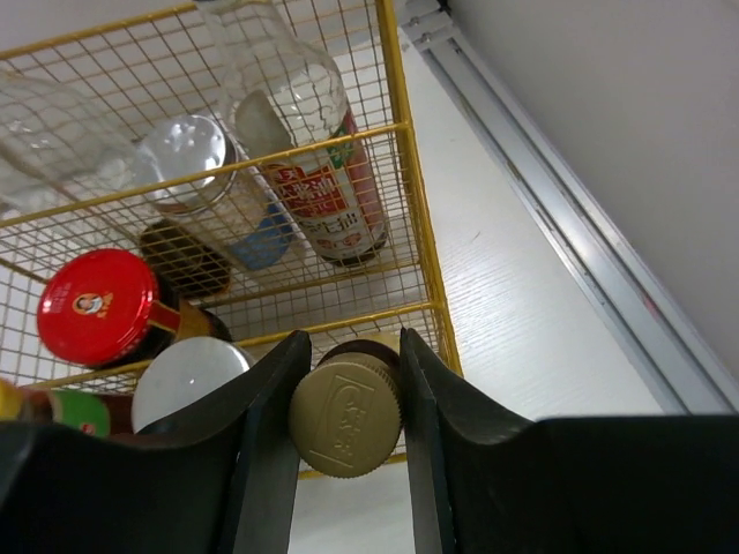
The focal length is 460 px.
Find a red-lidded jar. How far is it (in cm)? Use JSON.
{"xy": [109, 312], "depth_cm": 23.9}
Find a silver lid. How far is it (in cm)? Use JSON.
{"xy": [186, 144], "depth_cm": 25.2}
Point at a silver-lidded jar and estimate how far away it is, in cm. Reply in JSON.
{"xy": [224, 208], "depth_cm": 26.1}
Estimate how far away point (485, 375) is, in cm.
36.6
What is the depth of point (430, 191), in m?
0.434
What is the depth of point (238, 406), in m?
0.085
